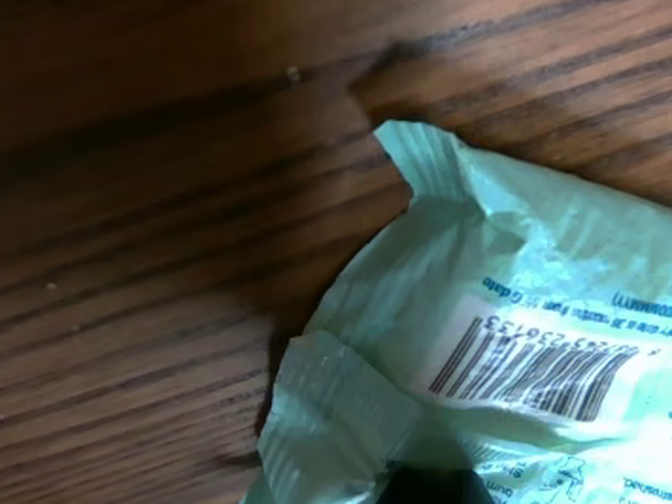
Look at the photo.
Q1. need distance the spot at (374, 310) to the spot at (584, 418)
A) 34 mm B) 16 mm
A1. A

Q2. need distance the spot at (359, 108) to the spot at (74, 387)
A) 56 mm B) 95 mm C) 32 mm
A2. A

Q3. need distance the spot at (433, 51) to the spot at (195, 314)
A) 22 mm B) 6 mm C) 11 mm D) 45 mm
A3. D

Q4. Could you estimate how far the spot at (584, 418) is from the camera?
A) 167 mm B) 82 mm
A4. B

